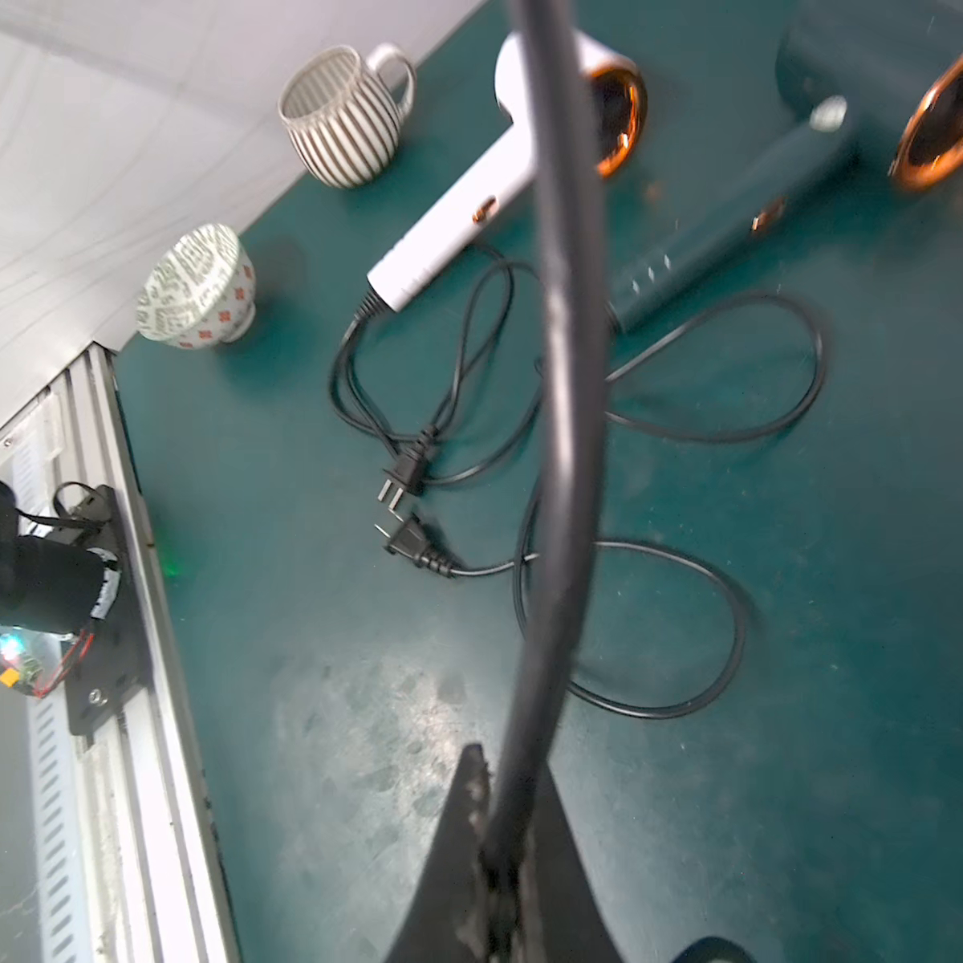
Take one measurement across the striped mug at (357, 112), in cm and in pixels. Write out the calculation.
Real size ≈ 11.3 cm
Opposite edges: (311, 60), (393, 153)
Size in the image = sqrt((393 - 311)^2 + (153 - 60)^2) = 124 px
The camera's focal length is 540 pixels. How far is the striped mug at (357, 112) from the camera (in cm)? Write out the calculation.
Depth = focal length * real size / size in the image = 540 * 11.3 / 124 = 49.2 cm
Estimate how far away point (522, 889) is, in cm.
6.4
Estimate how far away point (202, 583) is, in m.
0.423
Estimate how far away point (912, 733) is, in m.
0.229
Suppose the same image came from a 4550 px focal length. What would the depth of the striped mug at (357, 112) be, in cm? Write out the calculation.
Depth = focal length * real size / size in the image = 4550 * 11.3 / 124 = 414.6 cm
